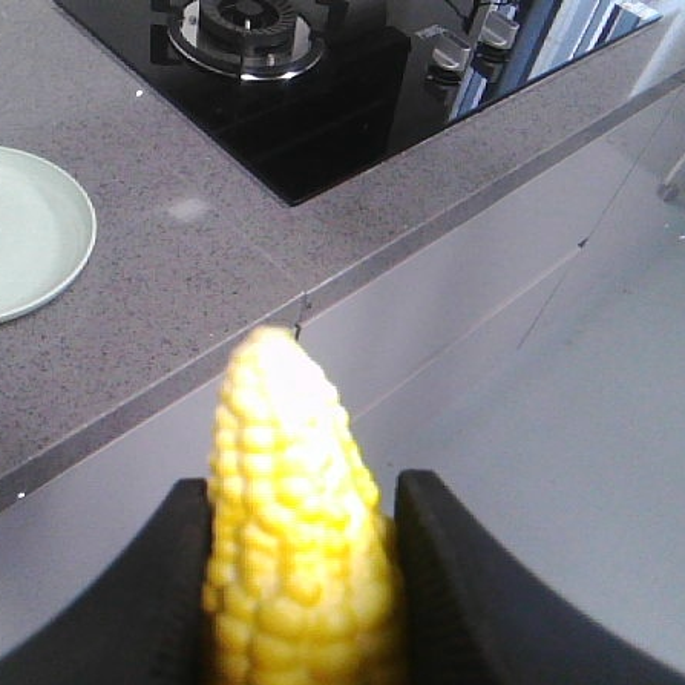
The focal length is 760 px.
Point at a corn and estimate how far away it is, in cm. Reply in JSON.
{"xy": [305, 619], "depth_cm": 8.5}
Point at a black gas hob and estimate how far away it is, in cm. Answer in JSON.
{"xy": [311, 91], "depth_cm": 83.5}
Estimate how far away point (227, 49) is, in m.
0.830
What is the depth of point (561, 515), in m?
1.551
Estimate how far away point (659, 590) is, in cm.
148.0
